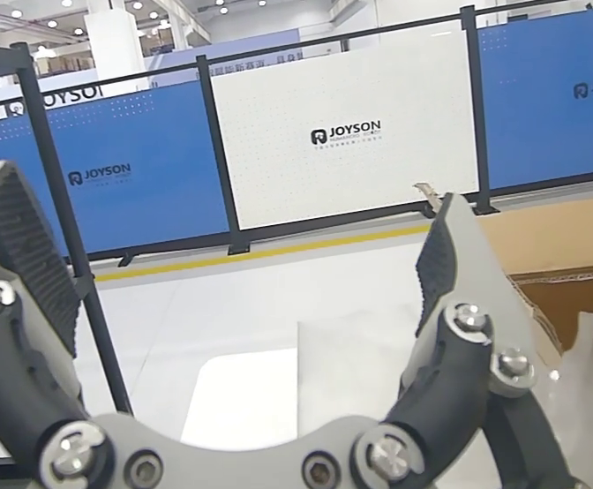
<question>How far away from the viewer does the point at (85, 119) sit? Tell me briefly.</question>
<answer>About 2.24m.</answer>
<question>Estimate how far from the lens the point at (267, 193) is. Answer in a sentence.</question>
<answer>Its depth is about 2.51m.</answer>
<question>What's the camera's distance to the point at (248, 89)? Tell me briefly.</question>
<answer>Estimated at 2.27m.</answer>
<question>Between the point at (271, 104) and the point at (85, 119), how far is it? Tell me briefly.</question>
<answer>Close to 1.10m.</answer>
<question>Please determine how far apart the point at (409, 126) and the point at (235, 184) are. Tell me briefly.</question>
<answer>About 1.04m.</answer>
